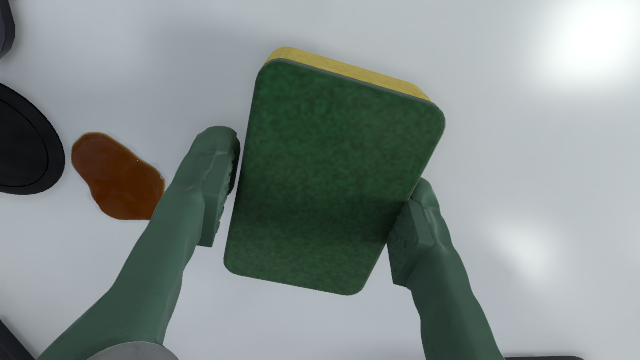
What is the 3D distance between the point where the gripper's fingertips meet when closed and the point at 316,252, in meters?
0.029

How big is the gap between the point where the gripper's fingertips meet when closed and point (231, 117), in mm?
76

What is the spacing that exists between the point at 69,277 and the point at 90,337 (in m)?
0.250

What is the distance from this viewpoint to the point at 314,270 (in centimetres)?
14.3

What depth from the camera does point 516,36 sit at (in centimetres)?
16.2

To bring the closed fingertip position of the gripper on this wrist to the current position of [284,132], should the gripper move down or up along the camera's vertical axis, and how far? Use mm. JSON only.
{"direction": "up", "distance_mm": 18}

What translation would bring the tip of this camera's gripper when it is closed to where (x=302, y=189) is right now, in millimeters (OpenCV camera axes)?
(-5, 2, -15)

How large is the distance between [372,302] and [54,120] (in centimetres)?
24.8

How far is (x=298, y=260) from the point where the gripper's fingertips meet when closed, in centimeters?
3.4

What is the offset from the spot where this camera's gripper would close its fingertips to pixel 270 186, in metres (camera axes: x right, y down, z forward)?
(-0.016, 0.001, -0.016)

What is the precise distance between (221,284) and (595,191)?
0.269 meters

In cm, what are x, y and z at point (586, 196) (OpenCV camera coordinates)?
(17.4, 1.1, 21.2)

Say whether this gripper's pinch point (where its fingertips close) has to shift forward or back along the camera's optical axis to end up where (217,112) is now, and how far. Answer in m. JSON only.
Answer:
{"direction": "forward", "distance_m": 0.045}

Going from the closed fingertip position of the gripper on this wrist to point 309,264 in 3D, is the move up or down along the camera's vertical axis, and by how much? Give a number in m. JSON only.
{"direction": "down", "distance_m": 0.035}

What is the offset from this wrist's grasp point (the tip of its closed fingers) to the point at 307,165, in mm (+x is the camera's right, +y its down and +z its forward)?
(-3, -7, -20)

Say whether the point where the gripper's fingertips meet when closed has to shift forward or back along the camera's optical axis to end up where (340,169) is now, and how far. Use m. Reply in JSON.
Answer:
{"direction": "back", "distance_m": 0.019}

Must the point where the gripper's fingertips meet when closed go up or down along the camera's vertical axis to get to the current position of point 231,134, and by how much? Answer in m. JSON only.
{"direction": "up", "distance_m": 0.018}

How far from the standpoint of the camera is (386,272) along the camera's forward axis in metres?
0.247

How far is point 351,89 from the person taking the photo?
0.334 feet

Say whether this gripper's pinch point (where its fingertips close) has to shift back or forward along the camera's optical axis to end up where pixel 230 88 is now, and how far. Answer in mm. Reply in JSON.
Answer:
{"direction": "forward", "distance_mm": 39}
